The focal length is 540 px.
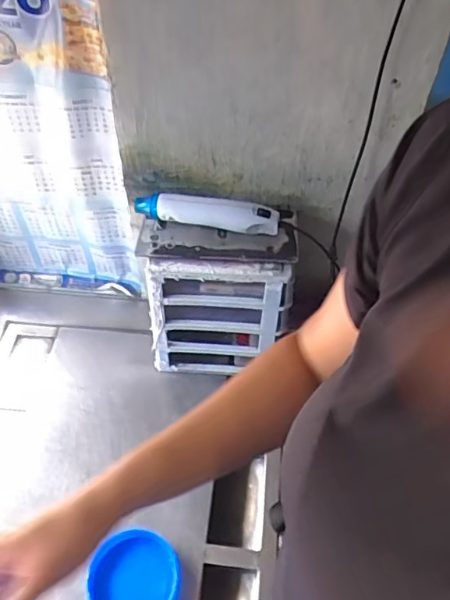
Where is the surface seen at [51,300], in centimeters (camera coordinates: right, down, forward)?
(-34.3, 0.1, 106.6)

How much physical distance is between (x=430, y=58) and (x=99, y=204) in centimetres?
55.7

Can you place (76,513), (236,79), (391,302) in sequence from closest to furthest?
(391,302), (76,513), (236,79)

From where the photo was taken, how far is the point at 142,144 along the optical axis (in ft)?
2.613

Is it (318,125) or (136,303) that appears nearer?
(318,125)

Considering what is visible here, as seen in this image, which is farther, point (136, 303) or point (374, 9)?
point (136, 303)

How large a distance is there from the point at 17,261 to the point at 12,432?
359 millimetres

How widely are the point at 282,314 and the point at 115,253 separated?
36.4 centimetres

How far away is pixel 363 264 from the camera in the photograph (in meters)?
0.327

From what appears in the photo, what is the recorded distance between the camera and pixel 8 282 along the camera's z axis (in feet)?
3.606

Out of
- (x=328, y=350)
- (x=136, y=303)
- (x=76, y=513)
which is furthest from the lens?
(x=136, y=303)

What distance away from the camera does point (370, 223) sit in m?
0.314

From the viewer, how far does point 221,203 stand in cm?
81.7

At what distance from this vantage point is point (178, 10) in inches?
25.43

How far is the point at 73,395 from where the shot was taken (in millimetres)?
931

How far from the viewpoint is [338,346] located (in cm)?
43.7

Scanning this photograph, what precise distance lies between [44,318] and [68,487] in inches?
13.45

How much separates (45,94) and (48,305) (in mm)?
424

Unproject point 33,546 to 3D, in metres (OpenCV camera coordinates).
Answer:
(-0.130, 0.167, 0.370)

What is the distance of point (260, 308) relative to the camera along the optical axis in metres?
0.831

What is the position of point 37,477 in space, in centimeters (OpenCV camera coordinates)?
(-29.0, 27.4, 83.9)

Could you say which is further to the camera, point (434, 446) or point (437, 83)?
point (437, 83)

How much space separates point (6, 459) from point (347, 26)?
0.787 meters
